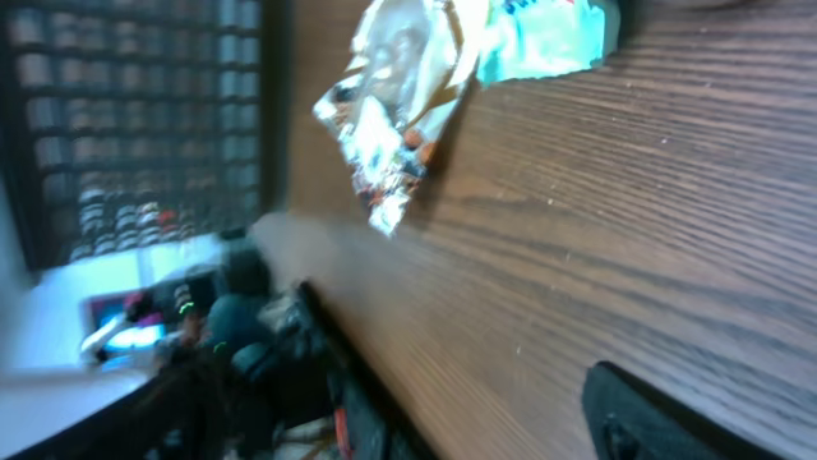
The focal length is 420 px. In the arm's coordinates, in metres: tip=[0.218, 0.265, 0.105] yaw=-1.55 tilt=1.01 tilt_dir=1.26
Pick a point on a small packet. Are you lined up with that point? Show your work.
Small packet: at (384, 110)
Where the gripper would land if lowered vertically: (658, 295)
Offset right in the picture ≈ -0.157 m
Offset up in the picture ≈ 0.082 m
Picture right, in the arm's axes = (cos(yaw), sin(yaw)) = (cos(-1.55), sin(-1.55)) = (0.021, -1.000)
Picture up, in the arm's axes = (-sin(yaw), cos(yaw)) = (1.000, 0.021)
Move = offset right · picture right + offset up · picture up = -0.157 · (0.021, -1.000) + 0.082 · (1.000, 0.021) = (0.079, 0.159) m
New position = tip + move = (0.218, 0.265) + (0.079, 0.159) = (0.297, 0.424) m
Length of the move = √(0.079² + 0.159²) = 0.178 m
Lined up (within 0.02 m)? 0.178 ≥ 0.02, so no
